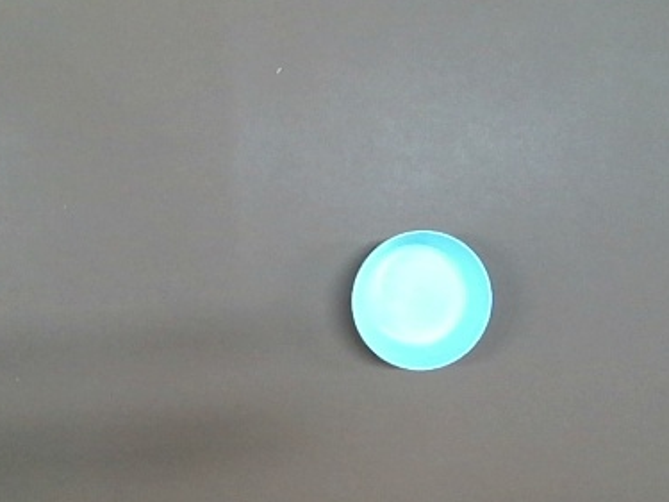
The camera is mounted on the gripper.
The camera sees the blue bowl at (421, 301) at a depth of 63 cm.
The camera sees the point at (52, 338) at a depth of 63 cm.
The camera sees the point at (84, 438) at a depth of 63 cm.
The camera sees the point at (49, 447) at a depth of 63 cm.
The camera sees the point at (70, 304) at a depth of 63 cm.
The camera sees the point at (600, 131) at a depth of 63 cm.
